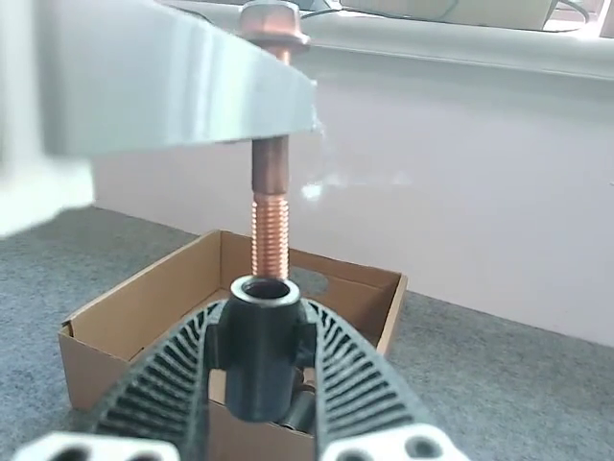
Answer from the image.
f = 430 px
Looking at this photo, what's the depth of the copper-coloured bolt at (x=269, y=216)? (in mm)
The camera is 125 mm from the copper-coloured bolt at (x=269, y=216).
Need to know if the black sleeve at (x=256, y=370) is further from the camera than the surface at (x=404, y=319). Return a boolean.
false
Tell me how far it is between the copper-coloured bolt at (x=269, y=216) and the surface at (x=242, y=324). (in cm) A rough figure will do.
About 3 cm.
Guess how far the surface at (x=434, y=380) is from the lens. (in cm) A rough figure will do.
That's 35 cm.
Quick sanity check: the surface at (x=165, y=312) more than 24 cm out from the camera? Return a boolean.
true
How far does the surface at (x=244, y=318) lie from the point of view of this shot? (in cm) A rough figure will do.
11 cm or so.
